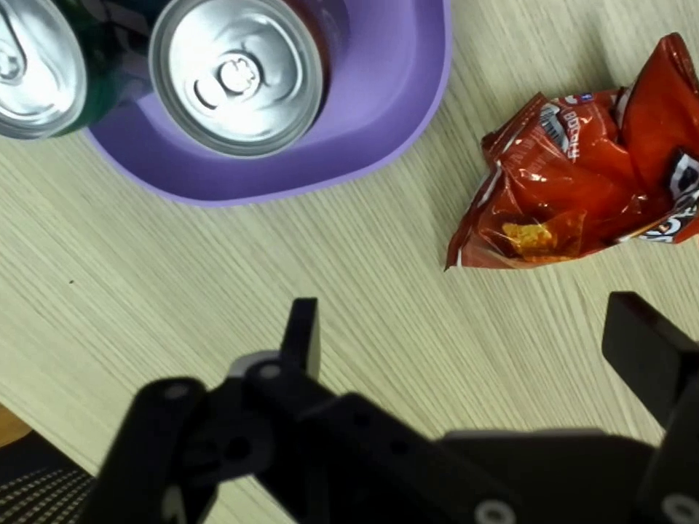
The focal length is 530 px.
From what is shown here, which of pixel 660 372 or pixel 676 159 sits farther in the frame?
pixel 676 159

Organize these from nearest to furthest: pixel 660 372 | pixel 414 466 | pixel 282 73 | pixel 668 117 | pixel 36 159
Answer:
1. pixel 414 466
2. pixel 660 372
3. pixel 282 73
4. pixel 668 117
5. pixel 36 159

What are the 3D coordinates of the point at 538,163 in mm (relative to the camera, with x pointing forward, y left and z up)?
(227, -81, 43)

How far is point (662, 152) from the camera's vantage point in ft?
0.731

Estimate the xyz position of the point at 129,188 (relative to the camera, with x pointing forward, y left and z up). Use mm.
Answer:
(311, 128, 43)

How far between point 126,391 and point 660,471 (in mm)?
389

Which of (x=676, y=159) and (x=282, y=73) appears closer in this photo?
(x=282, y=73)

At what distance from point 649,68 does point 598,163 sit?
0.043 m

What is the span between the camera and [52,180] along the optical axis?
1.024 ft

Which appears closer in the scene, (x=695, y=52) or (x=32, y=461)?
(x=695, y=52)

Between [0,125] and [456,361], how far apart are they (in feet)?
0.932

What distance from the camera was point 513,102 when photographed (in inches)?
10.59

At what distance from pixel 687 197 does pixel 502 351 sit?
0.170 metres

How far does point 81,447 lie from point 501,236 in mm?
374

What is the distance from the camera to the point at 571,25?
248mm

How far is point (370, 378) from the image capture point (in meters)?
0.374

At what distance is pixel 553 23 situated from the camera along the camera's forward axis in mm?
249

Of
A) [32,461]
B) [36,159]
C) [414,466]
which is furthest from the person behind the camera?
[32,461]

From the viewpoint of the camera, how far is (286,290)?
340 millimetres

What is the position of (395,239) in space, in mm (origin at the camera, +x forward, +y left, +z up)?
(315, -28, 13)

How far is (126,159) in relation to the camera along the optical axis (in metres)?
0.273

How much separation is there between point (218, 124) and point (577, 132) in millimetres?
160

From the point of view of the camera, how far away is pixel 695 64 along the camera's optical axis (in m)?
0.252
